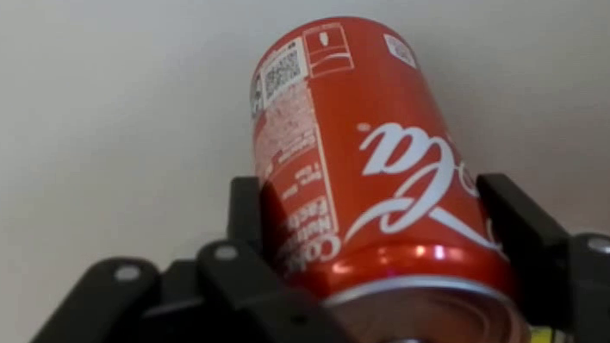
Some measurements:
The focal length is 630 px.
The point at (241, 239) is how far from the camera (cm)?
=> 13.1
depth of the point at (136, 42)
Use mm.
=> 230
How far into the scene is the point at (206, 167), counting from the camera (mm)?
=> 266
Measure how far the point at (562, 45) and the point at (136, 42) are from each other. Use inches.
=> 6.4
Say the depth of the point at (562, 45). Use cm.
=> 25.1
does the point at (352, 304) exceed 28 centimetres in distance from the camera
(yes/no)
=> No.
